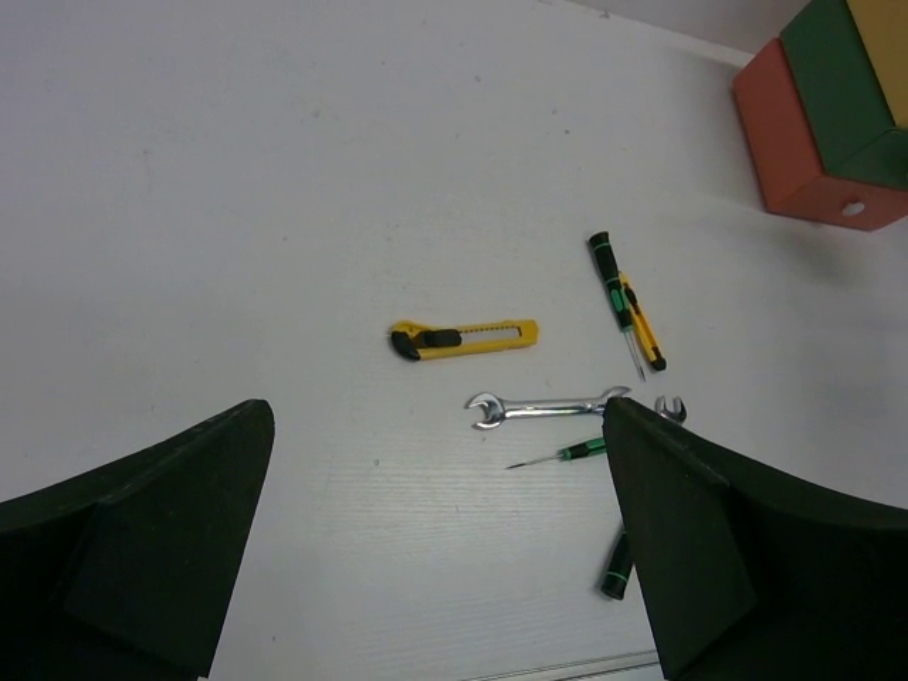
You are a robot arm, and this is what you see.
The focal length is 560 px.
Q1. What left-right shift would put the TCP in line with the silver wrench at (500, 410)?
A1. 3.9 cm to the right

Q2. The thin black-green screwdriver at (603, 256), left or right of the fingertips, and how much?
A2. 14.1 cm to the right

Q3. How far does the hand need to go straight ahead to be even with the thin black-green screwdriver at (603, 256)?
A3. 31.0 cm

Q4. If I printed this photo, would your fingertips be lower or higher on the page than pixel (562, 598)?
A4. higher

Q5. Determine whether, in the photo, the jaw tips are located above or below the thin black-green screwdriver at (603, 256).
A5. below

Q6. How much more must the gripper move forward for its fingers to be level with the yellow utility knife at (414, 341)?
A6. 19.0 cm

